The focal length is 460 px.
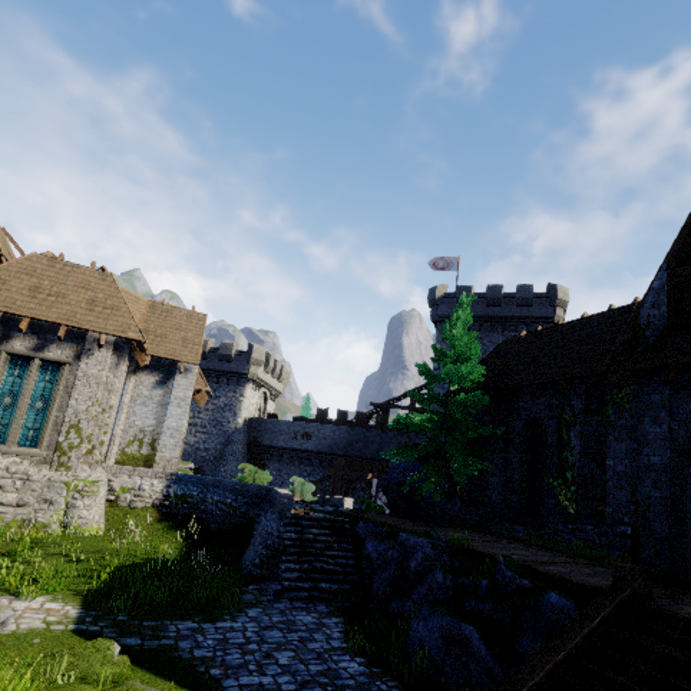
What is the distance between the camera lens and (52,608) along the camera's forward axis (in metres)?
10.1

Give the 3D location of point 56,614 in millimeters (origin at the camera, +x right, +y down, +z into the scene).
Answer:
(-5884, 5585, 9805)

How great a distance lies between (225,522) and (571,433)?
45.4 ft

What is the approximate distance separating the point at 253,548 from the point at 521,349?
46.6 ft

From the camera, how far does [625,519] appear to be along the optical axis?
1302 centimetres

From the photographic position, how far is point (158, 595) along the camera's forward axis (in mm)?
11314

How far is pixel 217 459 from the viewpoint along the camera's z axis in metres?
43.3

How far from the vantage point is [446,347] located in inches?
1558

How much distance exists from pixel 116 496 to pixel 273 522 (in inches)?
337

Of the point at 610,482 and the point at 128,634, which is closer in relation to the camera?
the point at 128,634

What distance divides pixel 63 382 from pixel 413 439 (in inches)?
1100

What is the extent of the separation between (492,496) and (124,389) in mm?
17638

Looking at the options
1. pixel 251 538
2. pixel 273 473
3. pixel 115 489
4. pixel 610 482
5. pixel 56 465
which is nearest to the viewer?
pixel 610 482

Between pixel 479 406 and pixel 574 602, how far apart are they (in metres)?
10.5

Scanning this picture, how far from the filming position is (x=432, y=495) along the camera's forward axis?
17519 millimetres

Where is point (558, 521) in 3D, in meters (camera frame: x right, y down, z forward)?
(7.60, 6.29, 15.30)

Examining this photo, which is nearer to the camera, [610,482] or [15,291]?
[610,482]

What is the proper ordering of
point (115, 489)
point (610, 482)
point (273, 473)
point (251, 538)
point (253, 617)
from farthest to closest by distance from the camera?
point (273, 473) → point (115, 489) → point (251, 538) → point (610, 482) → point (253, 617)

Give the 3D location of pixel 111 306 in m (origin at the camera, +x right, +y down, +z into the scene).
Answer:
(-9.99, -1.59, 21.10)

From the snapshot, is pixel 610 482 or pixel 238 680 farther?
pixel 610 482

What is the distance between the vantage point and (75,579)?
39.7ft

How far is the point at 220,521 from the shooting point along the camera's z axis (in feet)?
61.6

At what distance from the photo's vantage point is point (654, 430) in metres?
10.2
